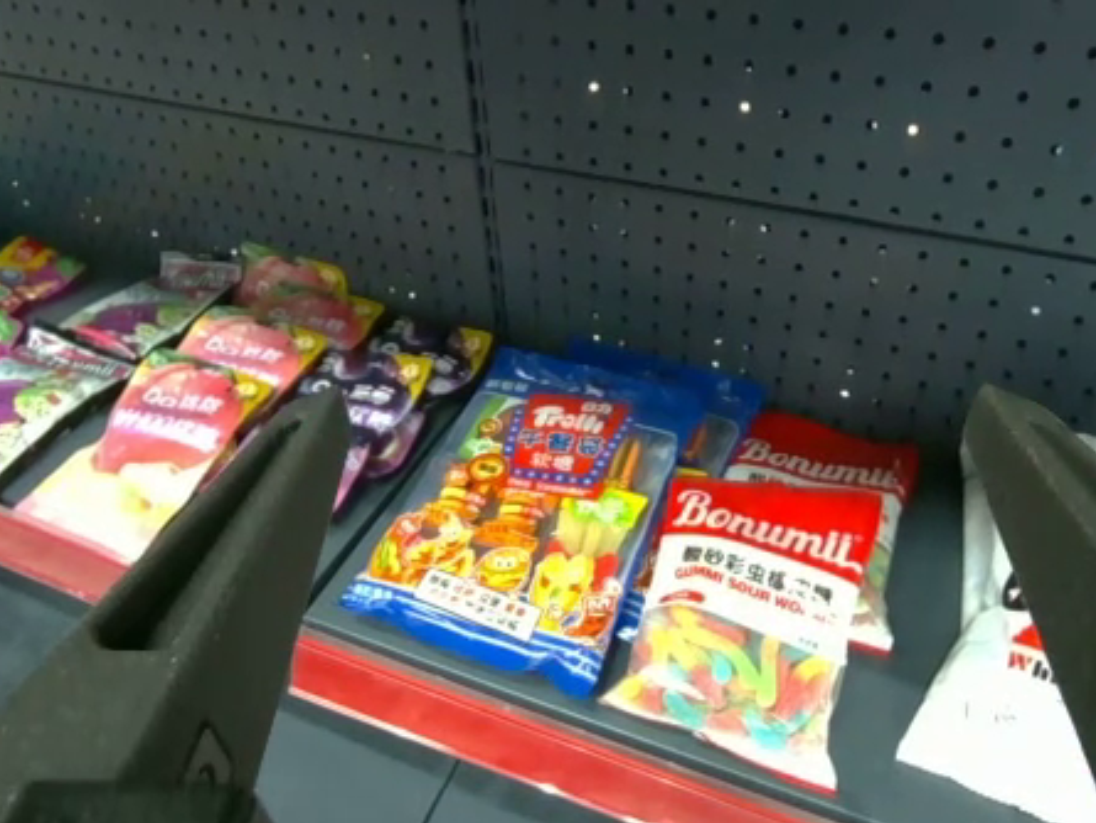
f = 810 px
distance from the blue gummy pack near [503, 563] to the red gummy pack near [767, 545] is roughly 15.3 centimeters
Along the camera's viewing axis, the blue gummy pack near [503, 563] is 47.6 centimeters out.
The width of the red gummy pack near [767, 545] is 11.0 centimeters.
